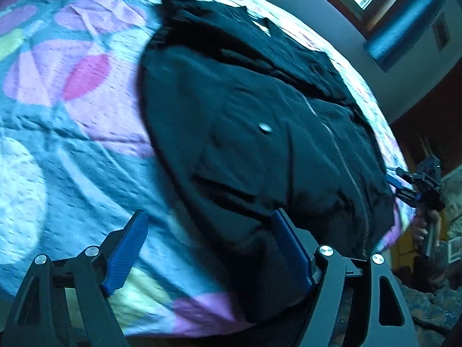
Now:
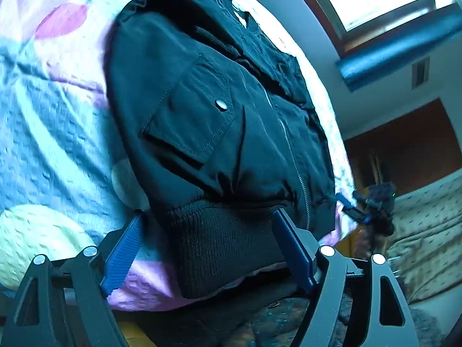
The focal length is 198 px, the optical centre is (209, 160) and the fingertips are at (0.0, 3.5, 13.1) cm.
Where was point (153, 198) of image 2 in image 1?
[213, 238]
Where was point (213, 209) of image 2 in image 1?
[271, 238]
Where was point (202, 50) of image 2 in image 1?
[234, 73]
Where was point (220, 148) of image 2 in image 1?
[270, 174]
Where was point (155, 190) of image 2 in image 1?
[213, 229]
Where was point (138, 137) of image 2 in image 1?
[190, 181]
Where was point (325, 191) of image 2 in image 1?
[380, 188]
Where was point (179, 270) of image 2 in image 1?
[241, 299]
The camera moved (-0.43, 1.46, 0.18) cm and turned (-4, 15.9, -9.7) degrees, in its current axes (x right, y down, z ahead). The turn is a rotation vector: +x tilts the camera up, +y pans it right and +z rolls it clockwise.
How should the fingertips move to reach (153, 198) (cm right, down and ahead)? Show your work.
Same point in image 1: (213, 238)
Lens distortion: too large to triangulate
Estimated depth ≈ 11.4 cm
Right of the camera = (x − centre x) × depth / focal length = (153 − 209) × 11.4 / 198 = -3.2 cm
Down from the camera = (y − centre y) × depth / focal length = (198 − 160) × 11.4 / 198 = 2.2 cm
Offset = (right, down, depth) − fingertips = (-3.2, 2.2, 11.4) − (0.0, 3.5, 13.1) = (-3.2, -1.3, -1.7) cm
Between the fingers? maybe
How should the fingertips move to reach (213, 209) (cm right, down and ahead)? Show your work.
Same point in image 1: (271, 238)
Lens distortion: too large to triangulate
Estimated depth ≈ 13.5 cm
Right of the camera ≈ 0.3 cm
Down from the camera ≈ 3.5 cm
Offset = (right, down, depth) − fingertips = (0.3, 3.5, 13.5) − (0.0, 3.5, 13.1) = (0.3, 0.0, 0.4) cm
Between the fingers? yes
